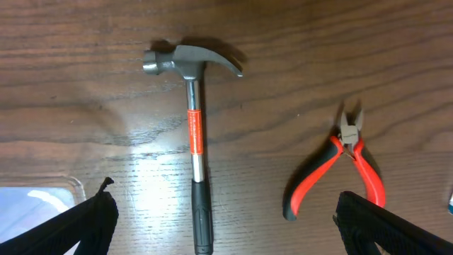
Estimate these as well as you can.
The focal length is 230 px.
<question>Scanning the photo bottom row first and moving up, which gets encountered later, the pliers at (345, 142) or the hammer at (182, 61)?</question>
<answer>the hammer</answer>
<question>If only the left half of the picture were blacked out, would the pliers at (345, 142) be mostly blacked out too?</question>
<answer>no</answer>
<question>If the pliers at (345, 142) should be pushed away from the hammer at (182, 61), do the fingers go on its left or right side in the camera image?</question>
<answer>left</answer>
